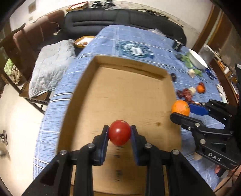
> In the real world, how wide is the red tomato @ (x=119, y=132)? I need it in millimetres.
27
> Find the distance between the orange @ (x=180, y=108) and the shallow cardboard box @ (x=128, y=96). I need it in millimetres.
112
